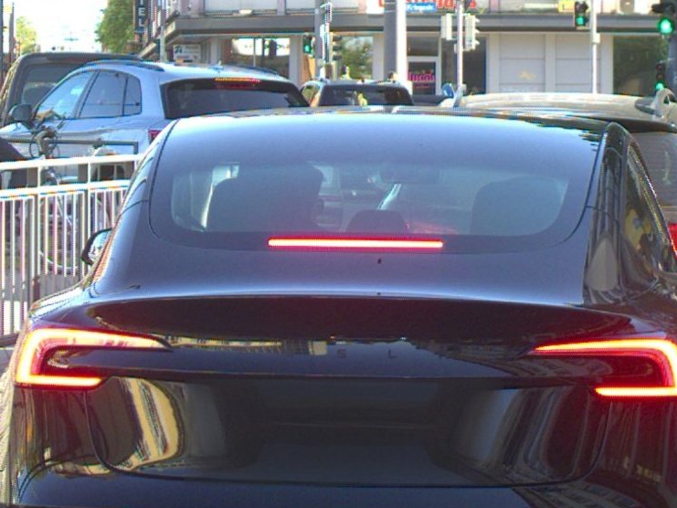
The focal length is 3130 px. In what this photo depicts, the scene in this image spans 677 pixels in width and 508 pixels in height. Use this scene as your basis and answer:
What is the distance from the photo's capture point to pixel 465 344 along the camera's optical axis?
689cm

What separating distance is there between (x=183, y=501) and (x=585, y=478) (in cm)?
89

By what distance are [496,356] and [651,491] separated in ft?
1.50

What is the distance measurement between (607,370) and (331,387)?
0.61 metres

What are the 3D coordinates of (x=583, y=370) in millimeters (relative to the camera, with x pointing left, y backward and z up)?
(-539, -6937, -254)

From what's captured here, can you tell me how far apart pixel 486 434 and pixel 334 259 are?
0.65m

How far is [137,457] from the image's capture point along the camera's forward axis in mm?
6979

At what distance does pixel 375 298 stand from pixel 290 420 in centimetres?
32

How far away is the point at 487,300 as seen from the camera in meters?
6.86

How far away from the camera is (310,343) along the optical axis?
6924 mm

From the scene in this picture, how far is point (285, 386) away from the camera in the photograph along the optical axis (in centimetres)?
689

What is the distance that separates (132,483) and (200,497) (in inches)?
6.0

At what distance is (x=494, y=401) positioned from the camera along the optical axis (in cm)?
700

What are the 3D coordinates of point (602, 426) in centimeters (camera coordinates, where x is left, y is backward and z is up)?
(-57, -677, -37)

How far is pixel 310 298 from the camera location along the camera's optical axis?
693 cm

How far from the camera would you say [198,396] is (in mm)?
6928

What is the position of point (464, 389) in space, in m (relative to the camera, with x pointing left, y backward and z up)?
(-0.27, -6.88, -0.30)

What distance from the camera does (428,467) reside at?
22.4 ft
